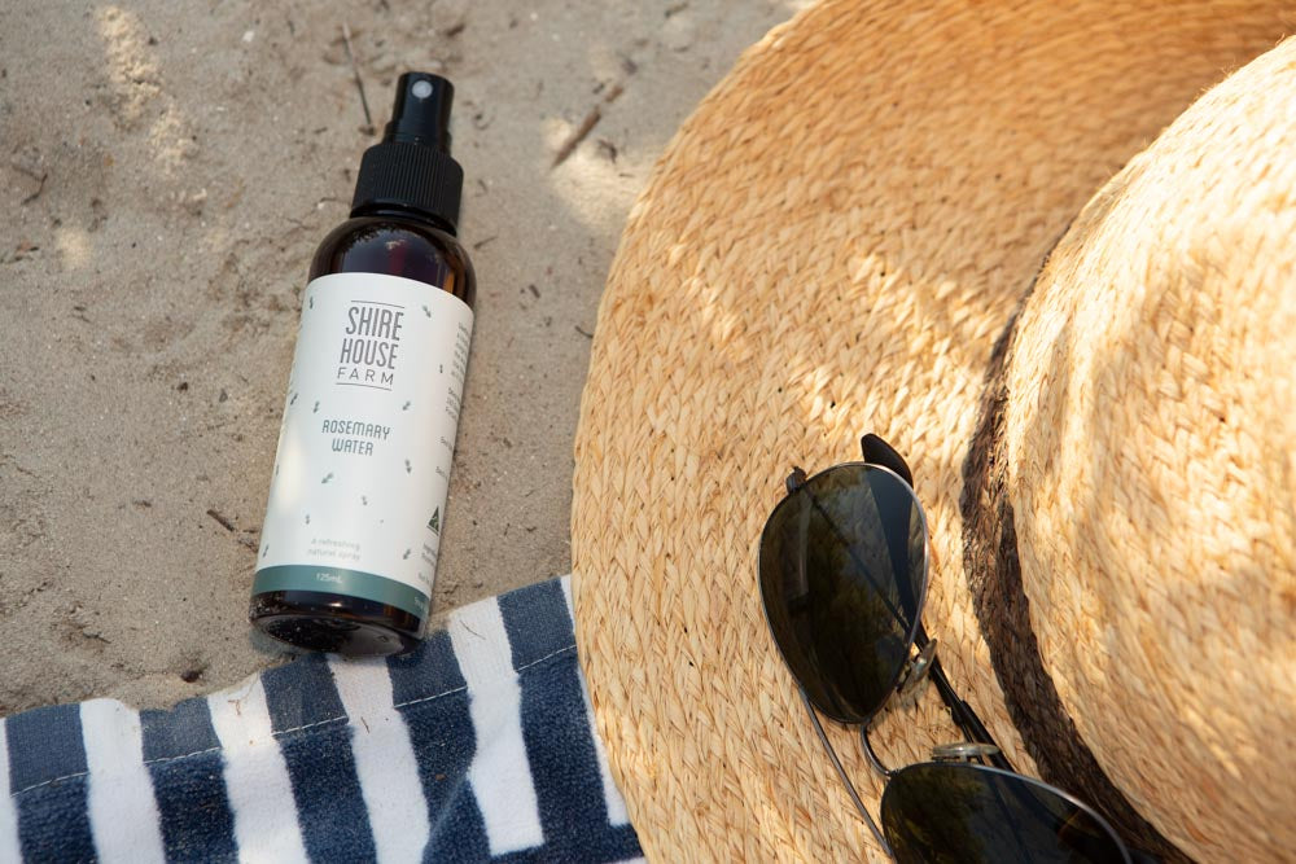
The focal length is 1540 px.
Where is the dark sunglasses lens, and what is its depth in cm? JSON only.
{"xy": [845, 586], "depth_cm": 36.8}
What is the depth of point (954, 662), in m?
0.365
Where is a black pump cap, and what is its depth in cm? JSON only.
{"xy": [414, 154], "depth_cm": 41.9}
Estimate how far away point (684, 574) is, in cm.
38.2
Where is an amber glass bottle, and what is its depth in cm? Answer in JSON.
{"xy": [375, 399], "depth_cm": 40.1}
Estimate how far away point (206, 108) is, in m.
0.470
